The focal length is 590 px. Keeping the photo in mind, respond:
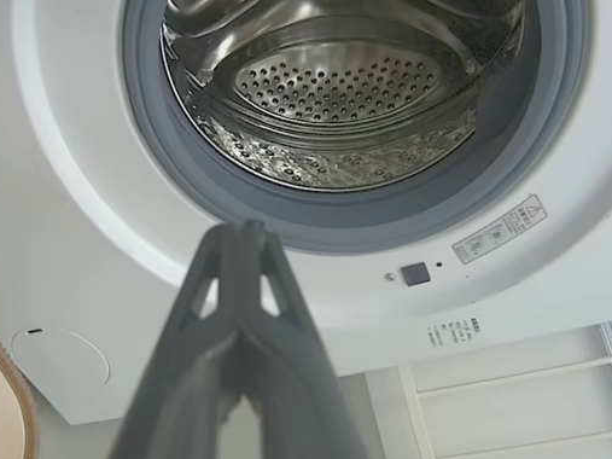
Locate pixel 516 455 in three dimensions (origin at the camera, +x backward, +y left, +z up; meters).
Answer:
(-1.989, -0.668, -0.724)

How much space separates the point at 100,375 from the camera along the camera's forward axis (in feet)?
2.146

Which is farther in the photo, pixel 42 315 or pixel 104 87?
pixel 42 315

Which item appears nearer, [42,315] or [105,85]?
[105,85]

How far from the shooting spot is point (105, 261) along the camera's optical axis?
1.804ft

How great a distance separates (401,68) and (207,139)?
37.2 centimetres

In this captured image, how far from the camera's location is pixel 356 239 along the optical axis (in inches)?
21.39

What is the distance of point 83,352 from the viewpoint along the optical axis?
63.0cm

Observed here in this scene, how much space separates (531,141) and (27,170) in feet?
1.363

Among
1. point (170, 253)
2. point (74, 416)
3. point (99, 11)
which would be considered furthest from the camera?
point (74, 416)

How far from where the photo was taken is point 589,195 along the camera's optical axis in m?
0.499

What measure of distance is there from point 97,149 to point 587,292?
0.443 m

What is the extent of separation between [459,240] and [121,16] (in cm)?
33.8

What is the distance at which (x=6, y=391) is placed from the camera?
49.7 cm

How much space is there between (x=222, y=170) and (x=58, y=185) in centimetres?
14.4

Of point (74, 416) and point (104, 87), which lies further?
point (74, 416)

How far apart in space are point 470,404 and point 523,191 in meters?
1.594

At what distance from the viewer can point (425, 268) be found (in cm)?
55.6

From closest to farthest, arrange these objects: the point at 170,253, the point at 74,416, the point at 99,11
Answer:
1. the point at 99,11
2. the point at 170,253
3. the point at 74,416

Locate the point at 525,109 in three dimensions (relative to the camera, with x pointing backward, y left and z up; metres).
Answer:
(-0.463, -0.166, 0.092)

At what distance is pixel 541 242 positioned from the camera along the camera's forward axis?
1.740 ft

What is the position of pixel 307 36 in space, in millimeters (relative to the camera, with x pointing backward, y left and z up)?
(-807, -1, 264)

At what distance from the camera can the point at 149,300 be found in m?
0.576
